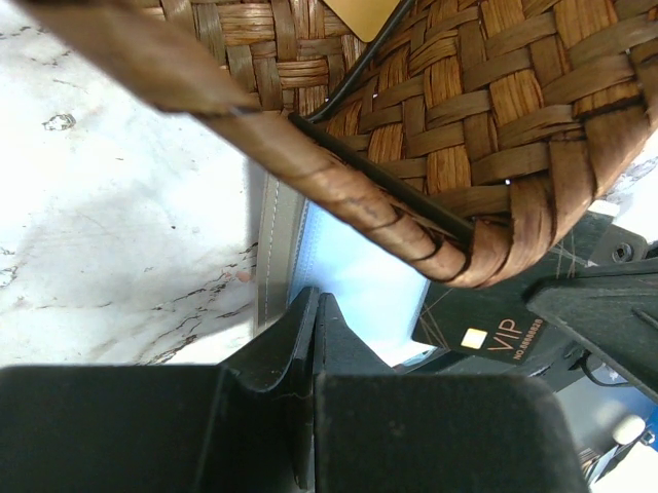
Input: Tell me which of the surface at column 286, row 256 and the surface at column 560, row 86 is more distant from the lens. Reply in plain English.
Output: As for the surface at column 286, row 256 and the surface at column 560, row 86, the farther away is the surface at column 286, row 256.
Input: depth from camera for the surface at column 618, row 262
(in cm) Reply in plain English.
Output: As far as I can tell, the surface at column 618, row 262 is 17.4 centimetres from the camera.
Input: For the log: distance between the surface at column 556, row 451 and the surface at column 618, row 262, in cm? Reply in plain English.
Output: As the crow flies, the surface at column 556, row 451 to the surface at column 618, row 262 is 18.1 centimetres.
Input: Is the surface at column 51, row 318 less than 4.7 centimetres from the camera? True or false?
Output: False
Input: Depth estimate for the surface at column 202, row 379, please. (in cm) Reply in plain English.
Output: The camera is separated from the surface at column 202, row 379 by 3.5 centimetres.
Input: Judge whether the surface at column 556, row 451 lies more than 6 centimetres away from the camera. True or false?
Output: False
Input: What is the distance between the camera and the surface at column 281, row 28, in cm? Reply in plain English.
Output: The distance from the camera to the surface at column 281, row 28 comes out to 9.9 centimetres.
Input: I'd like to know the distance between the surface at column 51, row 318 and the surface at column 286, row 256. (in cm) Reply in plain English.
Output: The Euclidean distance from the surface at column 51, row 318 to the surface at column 286, row 256 measures 7.0 centimetres.
